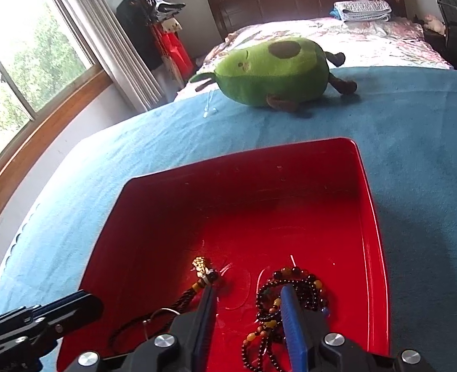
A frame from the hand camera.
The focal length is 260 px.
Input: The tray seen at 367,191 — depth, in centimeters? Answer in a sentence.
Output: The distance between the lens and the tray seen at 367,191 is 15.8 cm.
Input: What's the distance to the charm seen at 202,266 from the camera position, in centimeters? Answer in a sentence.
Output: The charm seen at 202,266 lies at roughly 23.7 cm from the camera.
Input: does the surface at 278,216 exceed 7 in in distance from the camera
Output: yes
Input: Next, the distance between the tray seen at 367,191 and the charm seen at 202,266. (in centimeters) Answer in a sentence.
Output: The tray seen at 367,191 and the charm seen at 202,266 are 16.1 cm apart.
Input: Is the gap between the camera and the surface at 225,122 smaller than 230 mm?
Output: no
